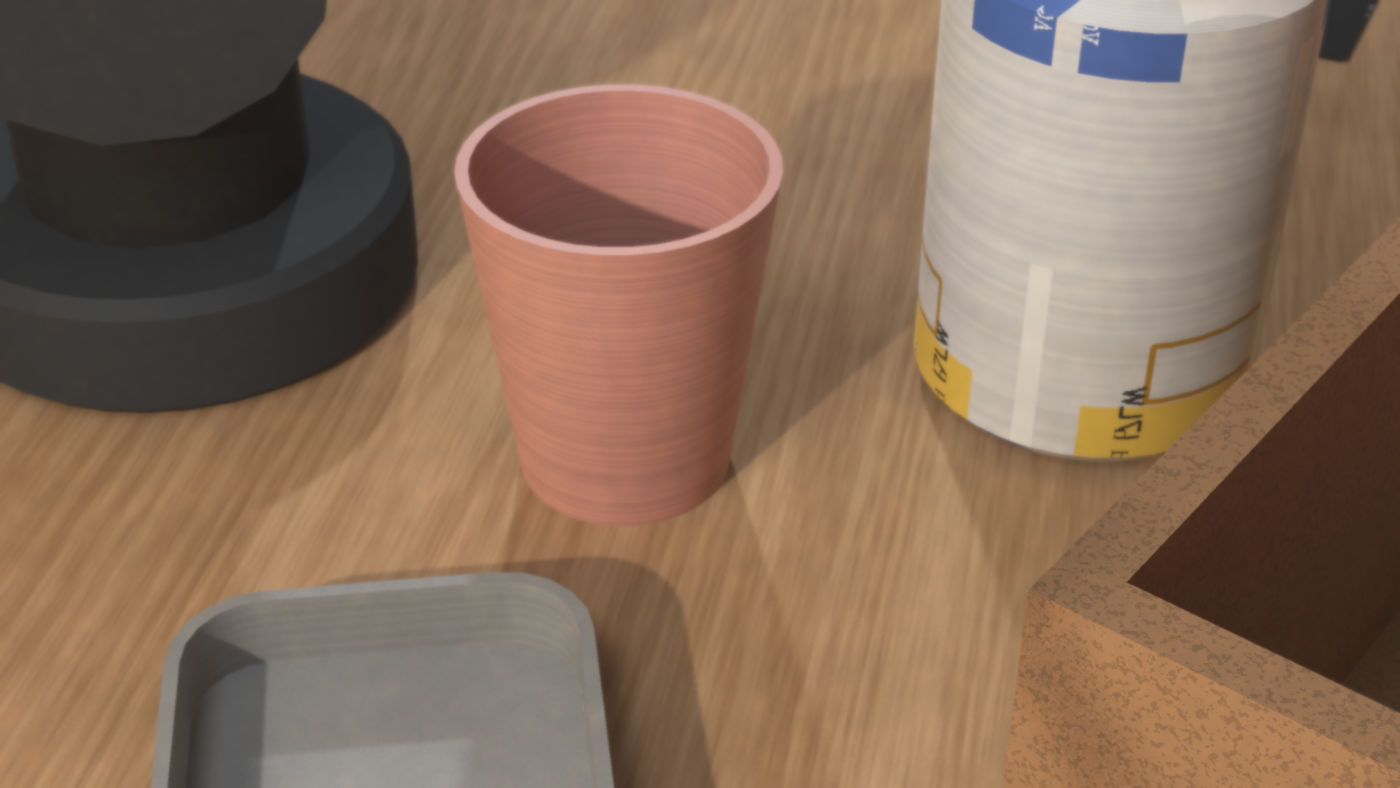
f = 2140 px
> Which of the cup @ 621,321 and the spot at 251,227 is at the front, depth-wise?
the cup @ 621,321
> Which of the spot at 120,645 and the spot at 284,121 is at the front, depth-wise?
the spot at 120,645
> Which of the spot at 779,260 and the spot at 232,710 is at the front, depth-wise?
the spot at 232,710
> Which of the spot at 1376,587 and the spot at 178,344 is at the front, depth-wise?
the spot at 1376,587
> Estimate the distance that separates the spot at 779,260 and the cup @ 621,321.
5.7 inches
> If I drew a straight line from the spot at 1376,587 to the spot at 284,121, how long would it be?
11.4 inches
